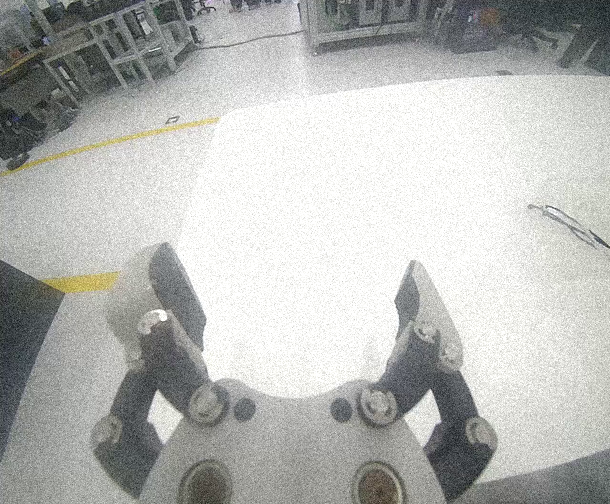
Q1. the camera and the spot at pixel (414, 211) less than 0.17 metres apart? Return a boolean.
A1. false

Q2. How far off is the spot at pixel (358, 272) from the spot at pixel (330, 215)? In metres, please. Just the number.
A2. 0.085

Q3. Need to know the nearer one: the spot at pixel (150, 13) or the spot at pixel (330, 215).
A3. spot at pixel (330, 215)

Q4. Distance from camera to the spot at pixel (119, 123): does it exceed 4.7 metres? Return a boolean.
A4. false

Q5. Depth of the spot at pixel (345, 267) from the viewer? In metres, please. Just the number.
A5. 0.240

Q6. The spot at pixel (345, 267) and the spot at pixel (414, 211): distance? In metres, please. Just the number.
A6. 0.115

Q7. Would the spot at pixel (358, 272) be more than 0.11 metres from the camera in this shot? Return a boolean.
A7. true

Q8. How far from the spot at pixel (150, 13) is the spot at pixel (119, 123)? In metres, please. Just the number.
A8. 1.274

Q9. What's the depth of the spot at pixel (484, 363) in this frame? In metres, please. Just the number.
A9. 0.174

